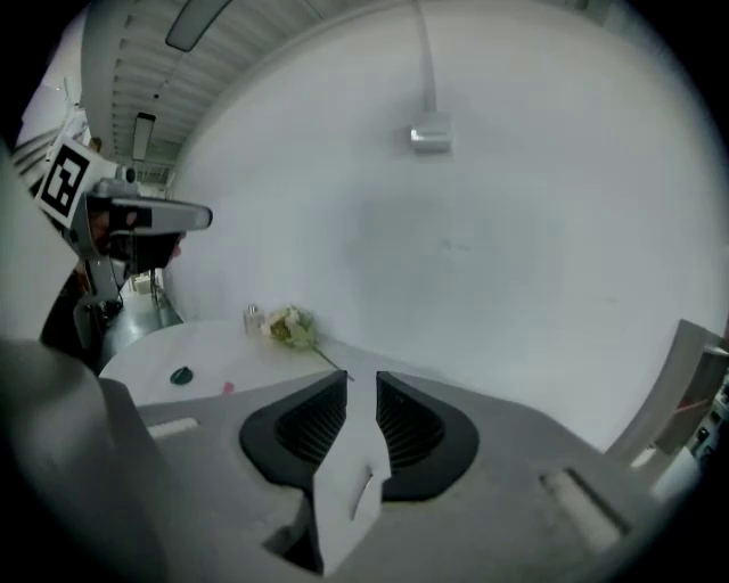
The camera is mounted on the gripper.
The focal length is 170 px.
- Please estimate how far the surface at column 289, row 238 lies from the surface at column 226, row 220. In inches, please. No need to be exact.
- 21 in
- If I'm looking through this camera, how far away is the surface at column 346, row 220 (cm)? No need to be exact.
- 43 cm
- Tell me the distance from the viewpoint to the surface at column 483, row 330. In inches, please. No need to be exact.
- 13 in
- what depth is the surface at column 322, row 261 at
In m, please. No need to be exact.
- 0.48 m
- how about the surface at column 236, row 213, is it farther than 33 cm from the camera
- yes
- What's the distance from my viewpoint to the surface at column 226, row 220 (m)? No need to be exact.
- 0.72 m
